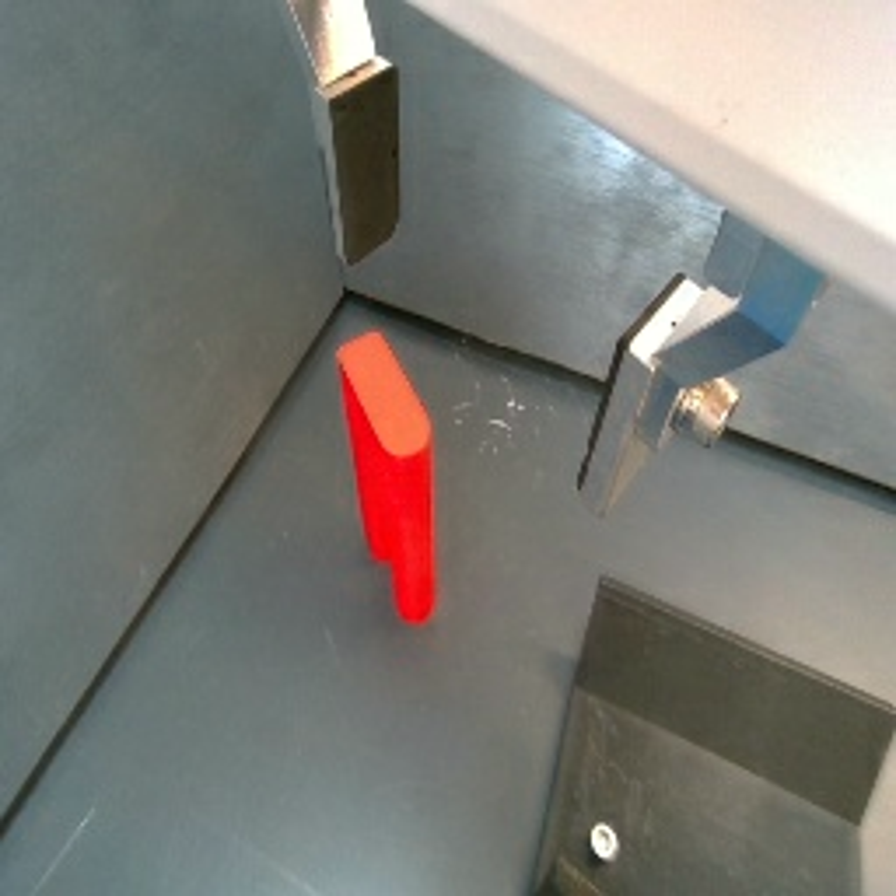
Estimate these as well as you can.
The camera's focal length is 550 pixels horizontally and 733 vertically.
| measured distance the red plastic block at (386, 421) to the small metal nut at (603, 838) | 5.9 inches. |
